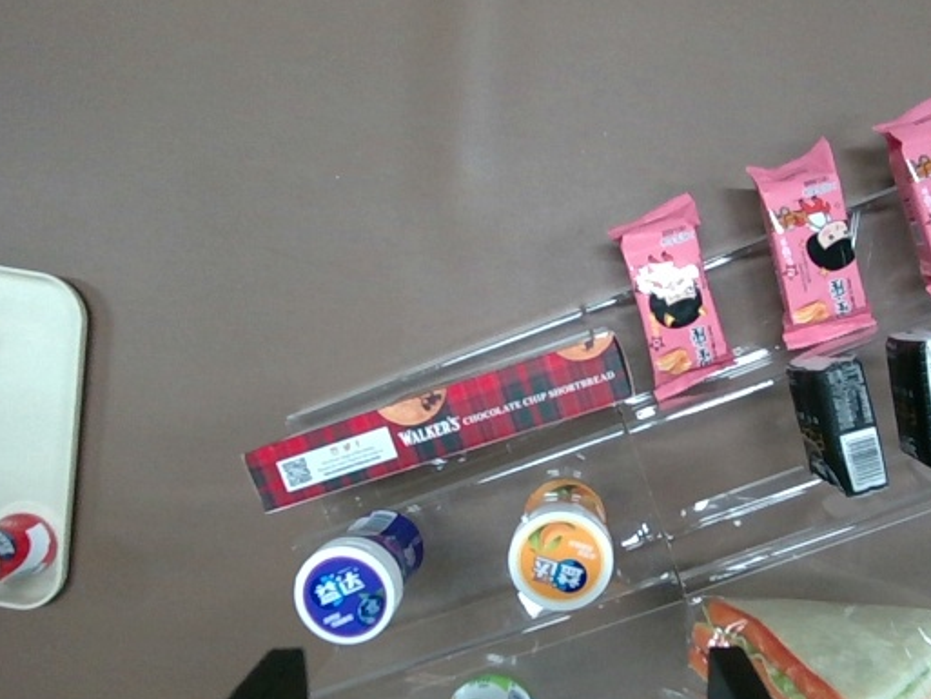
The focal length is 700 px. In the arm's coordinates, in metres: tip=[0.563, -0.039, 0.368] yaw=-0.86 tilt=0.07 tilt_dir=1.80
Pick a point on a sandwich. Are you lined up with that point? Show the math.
Sandwich: pixel (848, 679)
Where the gripper would land: (576, 436)
Gap right in the image ≈ 0.123 m
Gap up in the image ≈ -0.077 m
Image right, in the arm's axes = (cos(yaw), sin(yaw)) = (cos(-0.86), sin(-0.86)) = (0.652, -0.758)
Image up, in the arm's axes = (-sin(yaw), cos(yaw)) = (0.758, 0.652)
Move = gap right × image right + gap up × image up = 0.123 × (0.652, -0.758) + (-0.077) × (0.758, 0.652) = (0.022, -0.143) m
Goal = tip + move = (0.563, -0.039) + (0.022, -0.143) = (0.585, -0.182) m
Length of the move = √(0.022² + (-0.143)²) = 0.145 m
Lined up (within 0.02 m)? 0.145 ≥ 0.02, so no
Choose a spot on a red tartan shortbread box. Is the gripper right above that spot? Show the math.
Red tartan shortbread box: pixel (438, 429)
Where the gripper would land: (576, 436)
Gap right in the image ≈ -0.077 m
Gap up in the image ≈ 0.020 m
Image right, in the arm's axes = (cos(yaw), sin(yaw)) = (cos(-0.86), sin(-0.86)) = (0.652, -0.758)
Image up, in the arm's axes = (-sin(yaw), cos(yaw)) = (0.758, 0.652)
Move = gap right × image right + gap up × image up = -0.077 × (0.652, -0.758) + 0.020 × (0.758, 0.652) = (-0.035, 0.071) m
Goal = tip + move = (0.563, -0.039) + (-0.035, 0.071) = (0.528, 0.032) m
Length of the move = √((-0.035)² + 0.071²) = 0.079 m
Lined up (within 0.02 m)? 0.079 ≥ 0.02, so no
